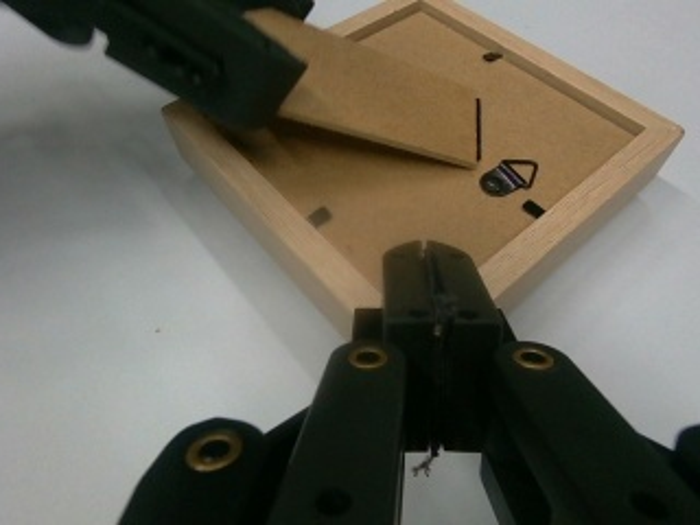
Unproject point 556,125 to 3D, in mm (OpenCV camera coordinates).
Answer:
(67, -45, 151)

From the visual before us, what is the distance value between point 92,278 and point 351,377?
5.05 inches

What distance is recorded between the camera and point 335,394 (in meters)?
0.062

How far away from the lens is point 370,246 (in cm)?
12.5

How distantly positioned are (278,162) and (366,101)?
32 millimetres

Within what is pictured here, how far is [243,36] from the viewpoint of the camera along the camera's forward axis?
4.11 inches

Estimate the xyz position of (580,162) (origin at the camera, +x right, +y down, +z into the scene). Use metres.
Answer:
(0.071, -0.030, 0.141)

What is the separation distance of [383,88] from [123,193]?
0.106 meters

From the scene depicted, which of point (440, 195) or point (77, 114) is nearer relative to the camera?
point (440, 195)

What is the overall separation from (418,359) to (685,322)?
114mm

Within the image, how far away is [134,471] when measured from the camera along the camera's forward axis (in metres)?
0.127

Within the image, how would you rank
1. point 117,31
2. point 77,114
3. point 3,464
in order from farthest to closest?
point 77,114, point 3,464, point 117,31

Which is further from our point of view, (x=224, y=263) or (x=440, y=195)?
(x=224, y=263)

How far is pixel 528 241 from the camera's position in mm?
123

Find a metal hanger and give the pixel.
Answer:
[508, 178]

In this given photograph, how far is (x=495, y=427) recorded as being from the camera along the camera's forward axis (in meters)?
0.071

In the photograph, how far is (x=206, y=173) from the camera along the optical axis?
6.33 inches

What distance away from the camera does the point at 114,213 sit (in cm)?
17.7
